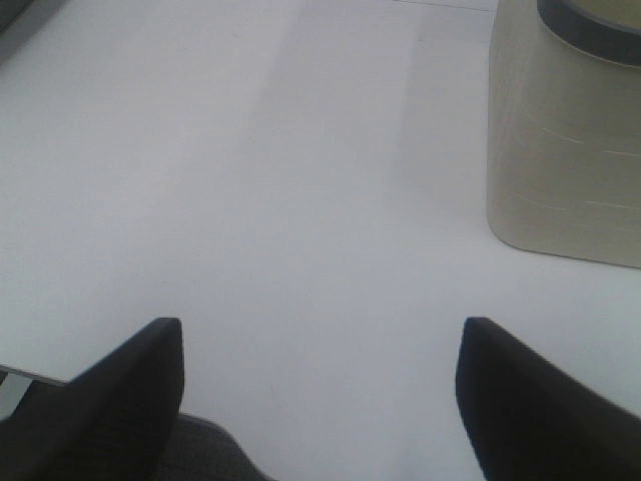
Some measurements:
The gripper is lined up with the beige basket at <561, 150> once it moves 15.8 cm right and 0.0 cm up.
